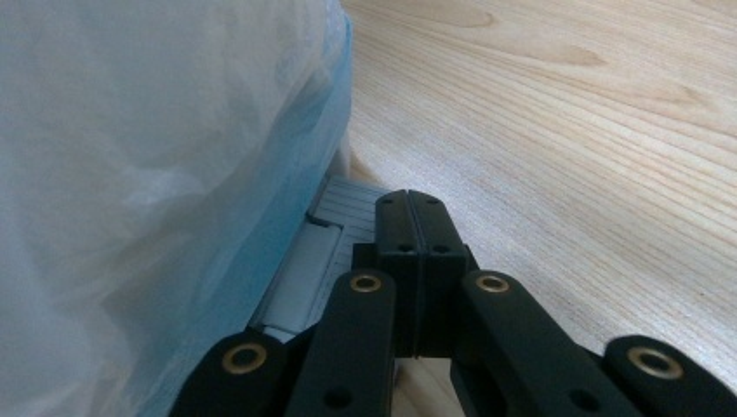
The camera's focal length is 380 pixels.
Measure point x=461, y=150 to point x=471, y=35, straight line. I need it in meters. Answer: 0.065
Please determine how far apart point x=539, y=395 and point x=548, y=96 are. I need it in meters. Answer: 0.127
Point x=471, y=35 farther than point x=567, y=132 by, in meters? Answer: 0.035
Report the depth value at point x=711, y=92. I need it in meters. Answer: 0.131
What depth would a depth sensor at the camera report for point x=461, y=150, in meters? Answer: 0.140
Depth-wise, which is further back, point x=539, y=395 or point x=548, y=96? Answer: point x=548, y=96
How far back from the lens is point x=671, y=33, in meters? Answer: 0.148
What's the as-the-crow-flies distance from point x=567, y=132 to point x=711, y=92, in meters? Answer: 0.050
